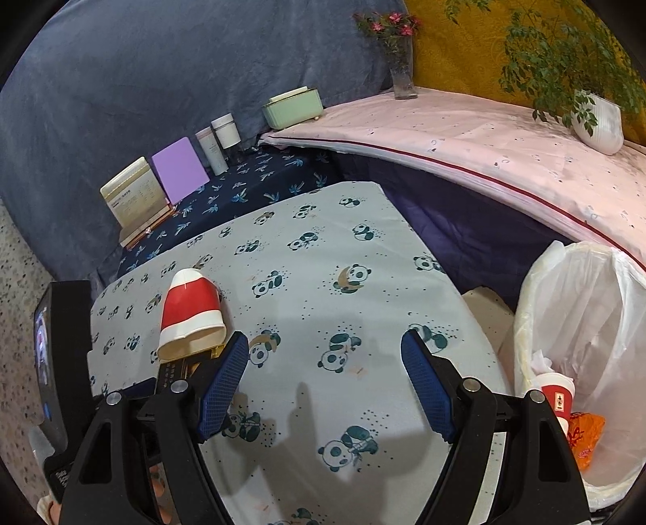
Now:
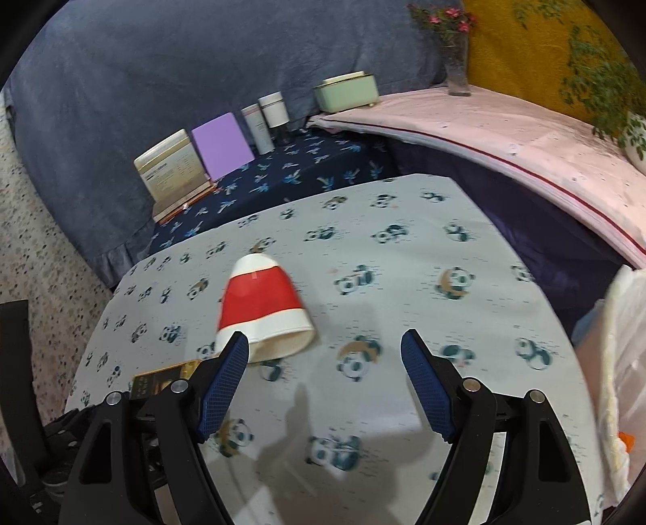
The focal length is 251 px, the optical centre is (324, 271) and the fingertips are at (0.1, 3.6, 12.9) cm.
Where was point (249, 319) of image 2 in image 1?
[178, 321]
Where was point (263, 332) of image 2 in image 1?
[187, 330]
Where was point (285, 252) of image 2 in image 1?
[218, 265]
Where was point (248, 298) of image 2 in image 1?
[179, 305]
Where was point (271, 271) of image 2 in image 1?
[197, 282]
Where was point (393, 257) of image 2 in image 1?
[302, 261]
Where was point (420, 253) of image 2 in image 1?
[326, 255]
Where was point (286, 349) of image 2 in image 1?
[208, 344]
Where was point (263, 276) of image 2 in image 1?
[192, 286]
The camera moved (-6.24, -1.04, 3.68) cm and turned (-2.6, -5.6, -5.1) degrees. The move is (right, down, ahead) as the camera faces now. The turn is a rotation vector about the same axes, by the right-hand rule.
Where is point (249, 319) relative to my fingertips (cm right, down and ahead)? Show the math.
Match in image 1: (178, 321)
Lens distortion: too large to triangulate
Depth ≈ 18.2 cm
Right of the camera ≈ -5.7 cm
Down from the camera ≈ 3.7 cm
From the fingertips = (right, down, depth) − fingertips = (-5.7, 3.7, 18.2) − (0.1, 3.6, 12.9) = (-5.8, 0.1, 5.3) cm
If I closed now, would that point be between the fingertips? no
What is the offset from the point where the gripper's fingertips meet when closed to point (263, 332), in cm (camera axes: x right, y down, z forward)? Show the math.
Match in image 1: (187, 330)
Lens distortion: too large to triangulate
Depth ≈ 17.2 cm
Right of the camera ≈ -4.4 cm
Down from the camera ≈ 4.4 cm
From the fingertips = (right, down, depth) − fingertips = (-4.4, 4.4, 17.2) − (0.1, 3.6, 12.9) = (-4.5, 0.8, 4.3) cm
If I closed now, would that point be between the fingertips? no
